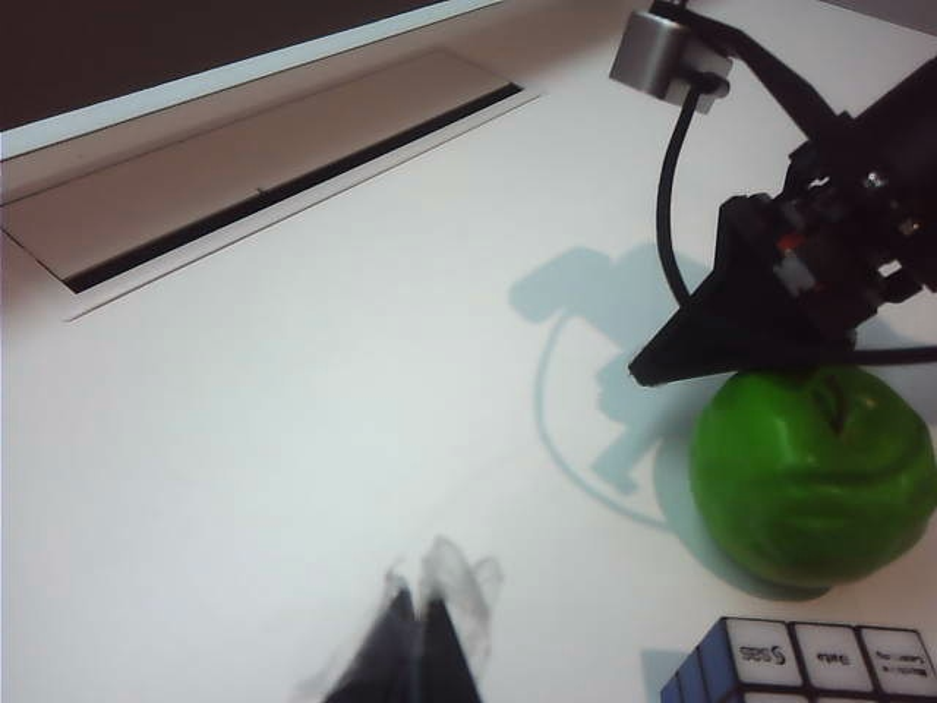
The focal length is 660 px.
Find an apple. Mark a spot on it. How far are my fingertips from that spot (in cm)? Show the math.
Where the fingertips would meet: at (415, 619), depth: about 9.5 cm
Apple: at (813, 475), depth: about 20.8 cm
Ahead = object depth - fingertip depth = 20.8 - 9.5 = 11.3 cm
Right of the fingertips: about 11.3 cm
Down from the fingertips: about 0.0 cm
Distance = sqrt(ahead^2 + right^2 + down^2) = sqrt(11.3^2 + 11.3^2 + 0.0^2) = 16.0 cm
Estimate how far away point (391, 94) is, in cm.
50.4
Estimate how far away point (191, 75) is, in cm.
44.4
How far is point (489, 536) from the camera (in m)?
0.253
